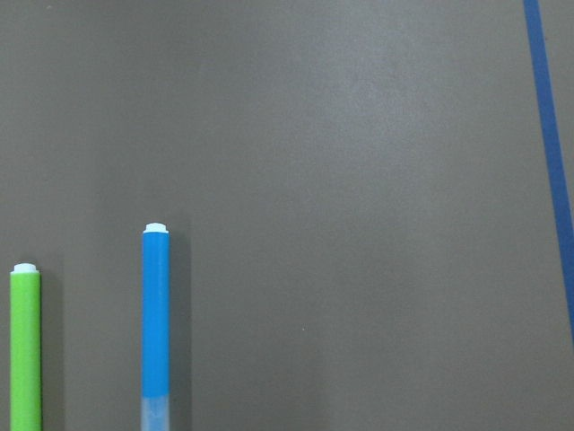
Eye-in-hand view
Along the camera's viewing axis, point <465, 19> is 11.2in out.
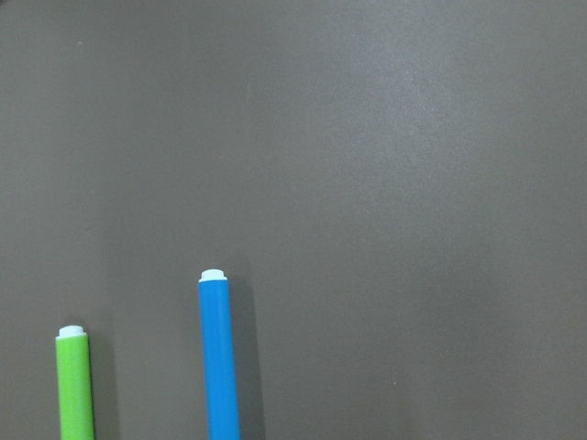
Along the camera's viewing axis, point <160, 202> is 9.9in out.
